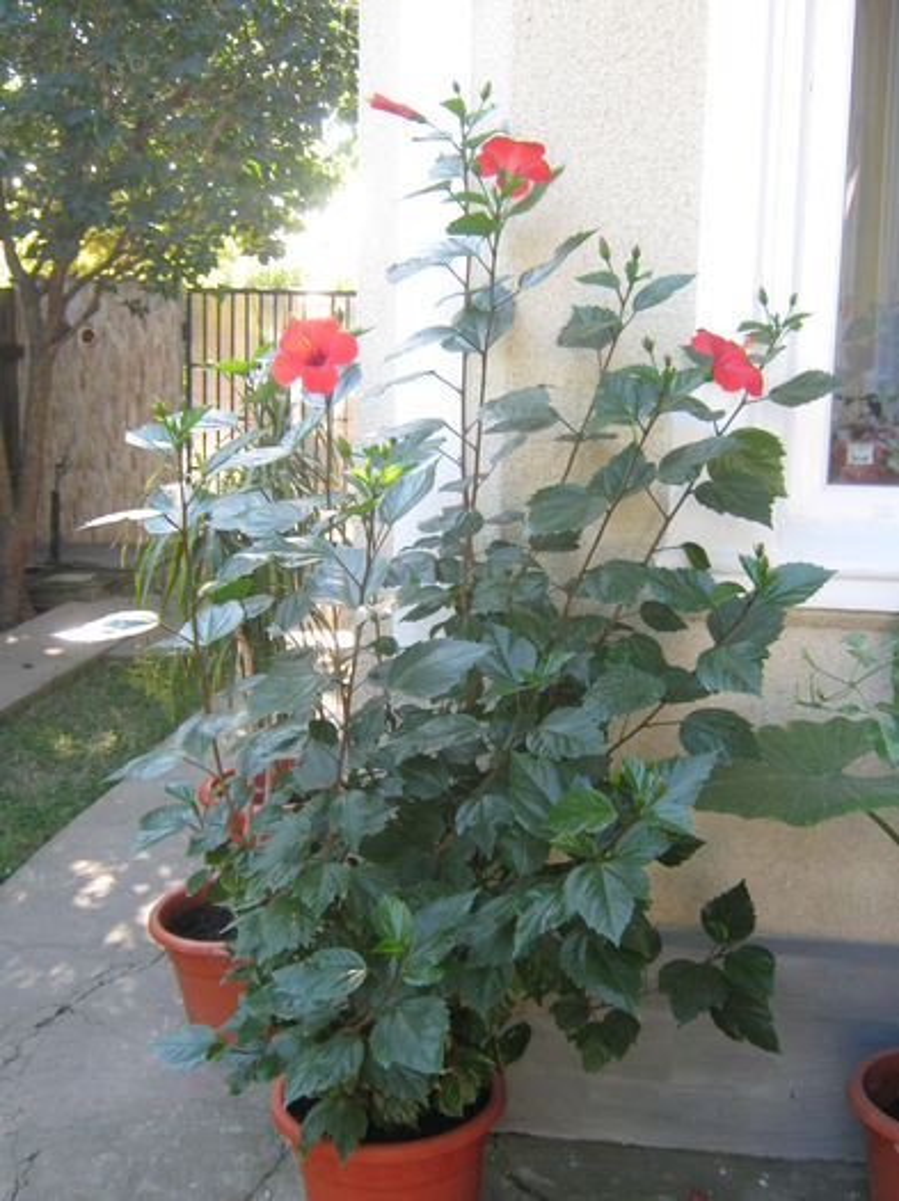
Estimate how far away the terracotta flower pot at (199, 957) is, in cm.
287.9
